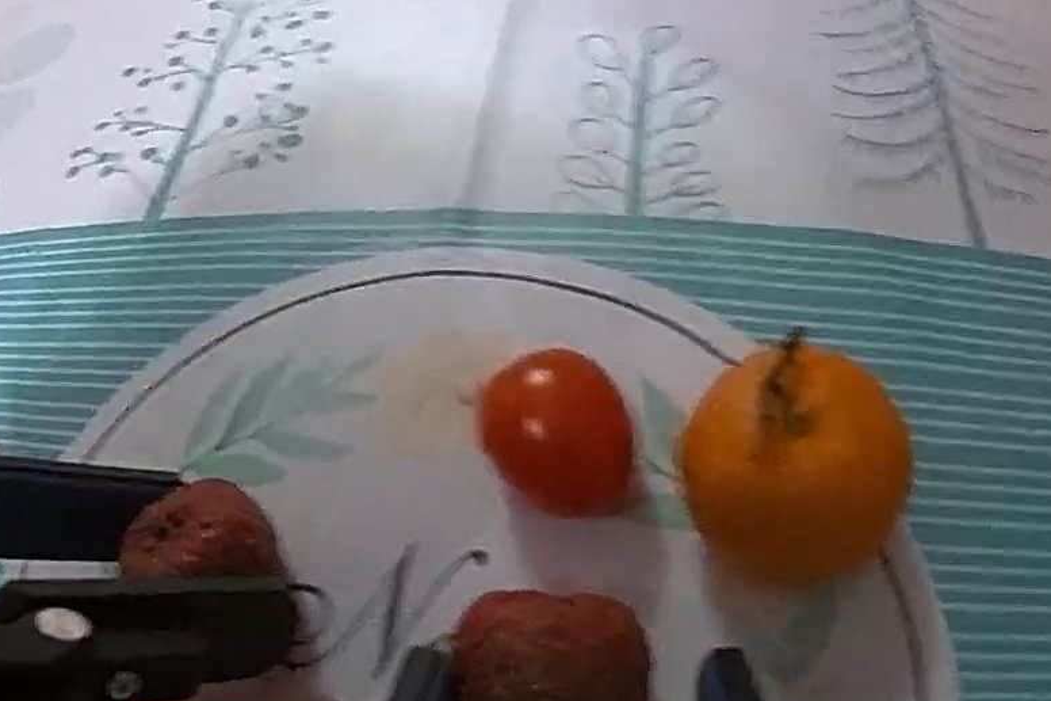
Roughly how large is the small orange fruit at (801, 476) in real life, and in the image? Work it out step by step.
Actual size ≈ 3.7 cm
Endpoints: (737, 363), (853, 567)
Apparent size = √((853 − 737)² + (567 − 363)²) = 235 px
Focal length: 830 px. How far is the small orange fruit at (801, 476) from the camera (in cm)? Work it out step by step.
Distance = focal length × actual size ÷ apparent size = 830 × 3.7 ÷ 235 = 13.1 cm
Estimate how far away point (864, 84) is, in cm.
19.1
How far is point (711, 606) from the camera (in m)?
0.14
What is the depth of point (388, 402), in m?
0.17
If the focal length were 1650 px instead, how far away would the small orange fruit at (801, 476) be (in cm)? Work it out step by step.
Distance = focal length × actual size ÷ apparent size = 1650 × 3.7 ÷ 235 = 26.0 cm
